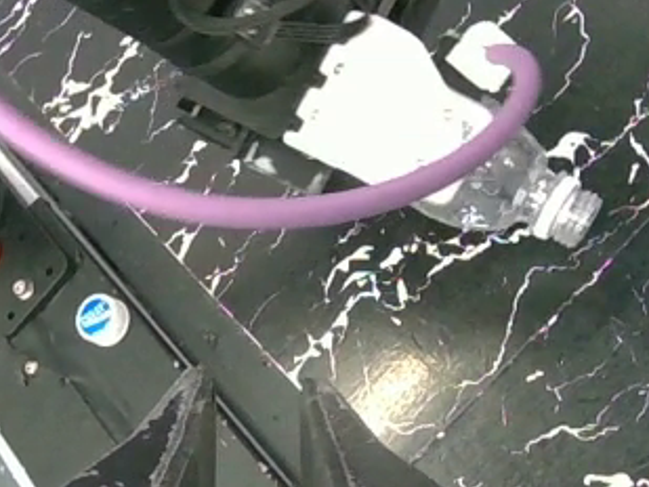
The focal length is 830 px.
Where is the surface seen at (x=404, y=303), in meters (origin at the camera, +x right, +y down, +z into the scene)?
(0.043, 0.033, 0.449)

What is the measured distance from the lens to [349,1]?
1.066 ft

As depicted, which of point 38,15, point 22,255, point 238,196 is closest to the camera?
point 238,196

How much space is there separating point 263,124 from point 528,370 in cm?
18.1

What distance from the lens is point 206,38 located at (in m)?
0.31

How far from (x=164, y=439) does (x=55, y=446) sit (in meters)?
0.42

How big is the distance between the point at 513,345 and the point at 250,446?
0.503 feet

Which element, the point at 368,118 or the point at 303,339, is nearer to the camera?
the point at 368,118

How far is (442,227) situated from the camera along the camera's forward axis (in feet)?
1.50

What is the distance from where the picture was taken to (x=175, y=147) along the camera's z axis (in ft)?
1.78

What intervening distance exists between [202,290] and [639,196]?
25.0 cm

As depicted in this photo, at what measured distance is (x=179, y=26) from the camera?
30.0 centimetres

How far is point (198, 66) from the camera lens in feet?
1.05

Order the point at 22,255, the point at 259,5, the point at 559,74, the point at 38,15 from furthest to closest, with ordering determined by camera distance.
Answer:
the point at 38,15 > the point at 22,255 > the point at 559,74 > the point at 259,5

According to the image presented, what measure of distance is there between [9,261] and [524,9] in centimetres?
36.5

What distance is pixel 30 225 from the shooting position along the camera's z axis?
21.78 inches

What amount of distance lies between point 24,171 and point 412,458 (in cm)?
35.4

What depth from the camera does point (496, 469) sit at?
0.40 meters

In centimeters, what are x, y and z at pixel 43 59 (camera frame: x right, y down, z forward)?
(-21.5, -14.0, 61.9)

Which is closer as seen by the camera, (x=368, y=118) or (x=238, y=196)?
(x=368, y=118)

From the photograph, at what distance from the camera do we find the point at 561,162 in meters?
0.44

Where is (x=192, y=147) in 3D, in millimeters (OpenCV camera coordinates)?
(-87, -62, 538)

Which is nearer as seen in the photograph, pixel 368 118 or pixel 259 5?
pixel 259 5
